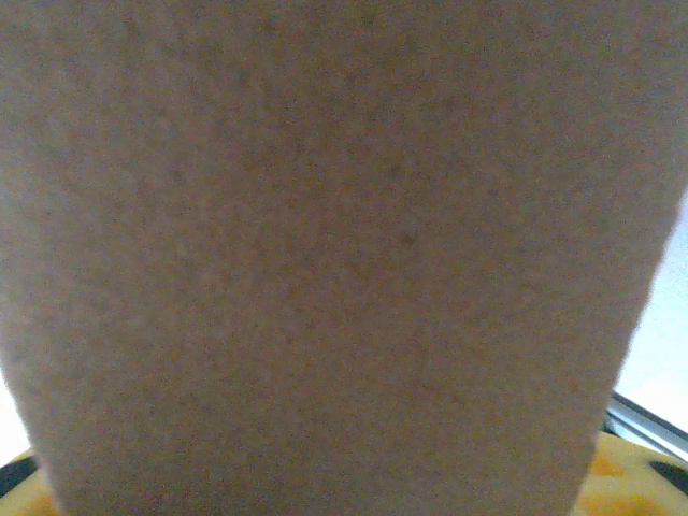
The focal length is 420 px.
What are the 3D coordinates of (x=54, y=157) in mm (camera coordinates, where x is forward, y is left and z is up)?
(42, 29, 10)

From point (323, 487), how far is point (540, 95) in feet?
0.17

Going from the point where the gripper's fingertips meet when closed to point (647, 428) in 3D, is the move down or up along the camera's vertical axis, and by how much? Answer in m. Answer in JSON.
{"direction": "down", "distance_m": 0.112}

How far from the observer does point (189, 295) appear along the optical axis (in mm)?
48

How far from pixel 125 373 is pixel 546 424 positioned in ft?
0.18

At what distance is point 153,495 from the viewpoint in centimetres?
5.5

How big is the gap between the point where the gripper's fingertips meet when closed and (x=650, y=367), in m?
0.33

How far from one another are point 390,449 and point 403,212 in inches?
1.20

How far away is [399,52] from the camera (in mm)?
41

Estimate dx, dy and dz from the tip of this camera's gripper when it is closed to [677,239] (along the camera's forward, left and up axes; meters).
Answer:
(0.144, -0.189, 0.044)

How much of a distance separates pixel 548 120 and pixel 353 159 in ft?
0.07

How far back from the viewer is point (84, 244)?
45mm

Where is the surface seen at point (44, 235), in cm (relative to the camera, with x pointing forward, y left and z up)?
(4.4, 3.1, 0.2)

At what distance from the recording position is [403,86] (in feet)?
0.14

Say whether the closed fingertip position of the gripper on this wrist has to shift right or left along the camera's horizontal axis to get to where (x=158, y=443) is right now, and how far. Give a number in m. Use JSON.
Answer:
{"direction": "left", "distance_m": 0.024}

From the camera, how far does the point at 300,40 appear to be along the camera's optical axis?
1.59 inches

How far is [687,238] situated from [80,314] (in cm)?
28.9

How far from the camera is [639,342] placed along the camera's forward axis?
32.1 centimetres

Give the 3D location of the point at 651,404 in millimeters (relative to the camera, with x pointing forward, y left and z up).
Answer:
(346, -256, -121)

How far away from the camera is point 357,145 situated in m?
0.04

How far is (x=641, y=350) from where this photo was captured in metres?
0.32

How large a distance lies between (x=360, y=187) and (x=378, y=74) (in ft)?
0.04
